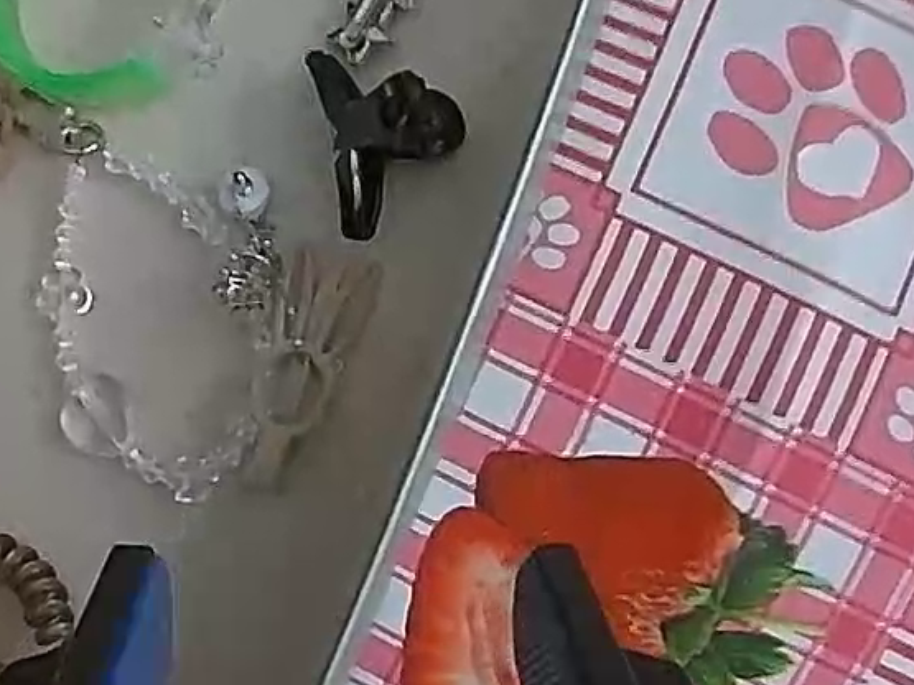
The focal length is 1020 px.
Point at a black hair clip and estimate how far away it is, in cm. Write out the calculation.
Pixel: (396, 121)
Endpoints: (335, 146), (463, 118)
Size in the image = sqrt((463 - 335)^2 + (146 - 118)^2) = 131 px
Physical size: about 2.7 cm
Distance from the camera = focal length * physical size / size in the image = 1020 * 2.7 / 131 = 21.0 cm
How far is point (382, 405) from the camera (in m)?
0.217
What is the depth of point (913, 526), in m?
0.189
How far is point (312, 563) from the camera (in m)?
0.219
